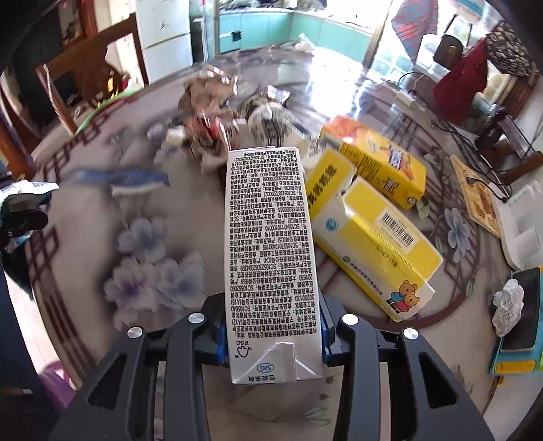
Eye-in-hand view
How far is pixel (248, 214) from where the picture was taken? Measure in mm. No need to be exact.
90 mm
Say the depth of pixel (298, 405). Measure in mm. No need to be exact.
120 mm
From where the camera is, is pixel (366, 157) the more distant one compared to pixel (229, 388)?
Yes
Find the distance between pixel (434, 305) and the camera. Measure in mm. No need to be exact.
163 mm
